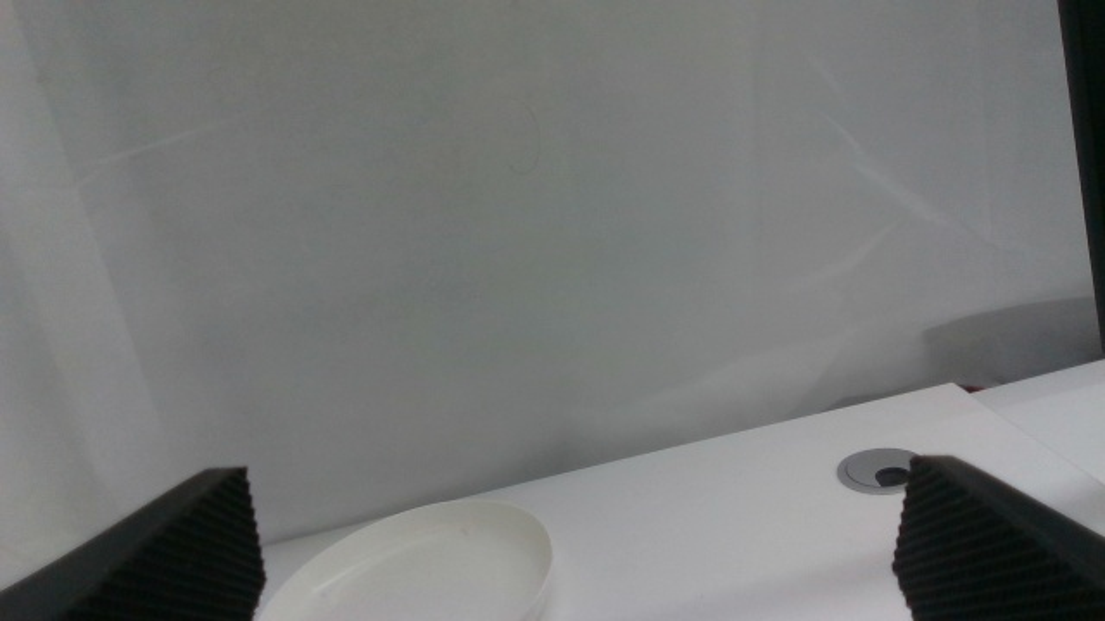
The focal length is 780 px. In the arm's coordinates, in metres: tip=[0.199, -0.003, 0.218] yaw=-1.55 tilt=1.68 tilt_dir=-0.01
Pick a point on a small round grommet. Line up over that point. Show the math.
Small round grommet: pixel (881, 470)
Spot straight below the gripper: below the picture
Error right in the picture ≈ 0.168 m
Error up in the picture ≈ 0.364 m
Picture right, in the arm's axes = (cos(yaw), sin(yaw)) = (cos(-1.55), sin(-1.55)) = (0.021, -1.000)
Picture up, in the arm's axes = (-sin(yaw), cos(yaw)) = (1.000, 0.021)
Move = error right × picture right + error up × picture up = 0.168 × (0.021, -1.000) + 0.364 × (1.000, 0.021) = (0.368, -0.160) m
New position = tip + move = (0.199, -0.003) + (0.368, -0.160) = (0.567, -0.163) m
Length of the move = √(0.368² + (-0.160)²) = 0.401 m
Already lined up (within 0.02 m)? 0.401 ≥ 0.02, so no
